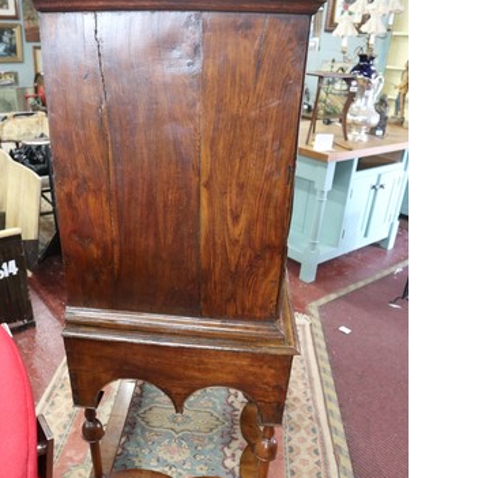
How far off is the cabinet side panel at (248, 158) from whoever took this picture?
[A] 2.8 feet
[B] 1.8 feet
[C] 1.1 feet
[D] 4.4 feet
D
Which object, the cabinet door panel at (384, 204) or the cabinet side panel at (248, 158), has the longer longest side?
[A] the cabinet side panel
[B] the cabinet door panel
A
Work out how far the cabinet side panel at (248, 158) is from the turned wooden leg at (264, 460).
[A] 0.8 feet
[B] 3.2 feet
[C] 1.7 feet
B
